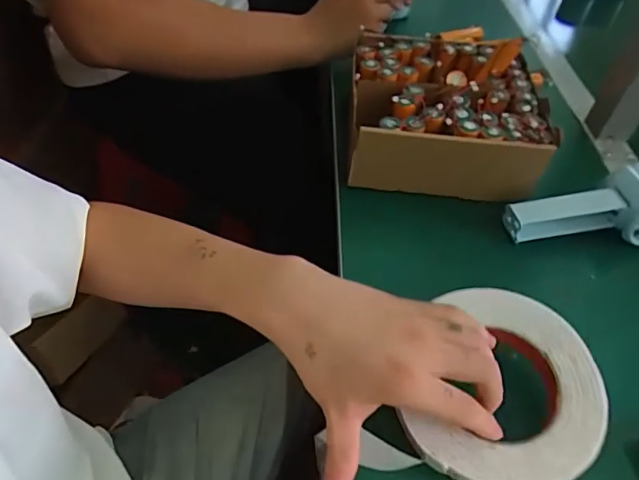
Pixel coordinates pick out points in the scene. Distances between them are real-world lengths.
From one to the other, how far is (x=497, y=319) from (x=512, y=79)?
0.888 ft

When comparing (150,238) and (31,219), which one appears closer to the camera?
(31,219)

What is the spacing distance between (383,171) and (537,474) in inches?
11.05

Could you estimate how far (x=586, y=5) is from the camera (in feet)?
2.817

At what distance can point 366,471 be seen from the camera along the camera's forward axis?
31.8cm

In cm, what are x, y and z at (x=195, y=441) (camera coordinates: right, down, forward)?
(-13.2, 21.4, 50.7)

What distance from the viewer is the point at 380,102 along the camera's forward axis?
1.524 feet

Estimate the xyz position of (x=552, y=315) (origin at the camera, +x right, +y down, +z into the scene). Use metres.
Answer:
(0.167, 0.055, 0.356)

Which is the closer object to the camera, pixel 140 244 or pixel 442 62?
pixel 140 244

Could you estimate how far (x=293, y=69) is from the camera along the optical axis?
60.0 centimetres

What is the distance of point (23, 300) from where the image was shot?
0.309m

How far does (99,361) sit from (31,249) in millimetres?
629

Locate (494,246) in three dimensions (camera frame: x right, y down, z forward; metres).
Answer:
(0.178, 0.007, 0.502)

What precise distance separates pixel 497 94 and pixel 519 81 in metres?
0.045

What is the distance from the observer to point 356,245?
1.819ft

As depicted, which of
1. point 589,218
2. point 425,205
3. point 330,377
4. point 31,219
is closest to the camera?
point 330,377

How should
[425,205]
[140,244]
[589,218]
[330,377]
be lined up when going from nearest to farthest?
[330,377] → [140,244] → [589,218] → [425,205]

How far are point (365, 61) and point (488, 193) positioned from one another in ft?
0.617

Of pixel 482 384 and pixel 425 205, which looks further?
pixel 425 205

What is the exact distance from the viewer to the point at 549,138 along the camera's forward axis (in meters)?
0.442

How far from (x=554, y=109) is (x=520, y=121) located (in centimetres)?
22.8

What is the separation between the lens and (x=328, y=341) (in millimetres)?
293

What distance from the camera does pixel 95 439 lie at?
45.7 centimetres
